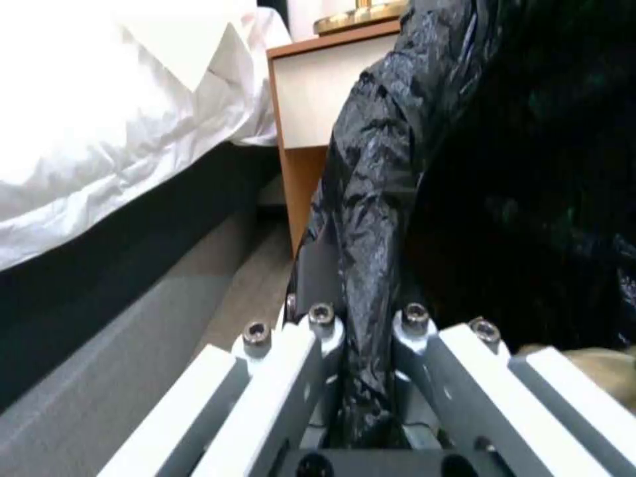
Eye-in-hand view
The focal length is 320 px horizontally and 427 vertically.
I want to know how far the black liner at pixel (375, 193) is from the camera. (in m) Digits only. 0.111
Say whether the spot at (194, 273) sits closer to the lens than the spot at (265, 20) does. Yes
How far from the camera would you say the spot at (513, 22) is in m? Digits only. 0.137
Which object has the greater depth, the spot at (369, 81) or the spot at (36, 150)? spot at (36, 150)
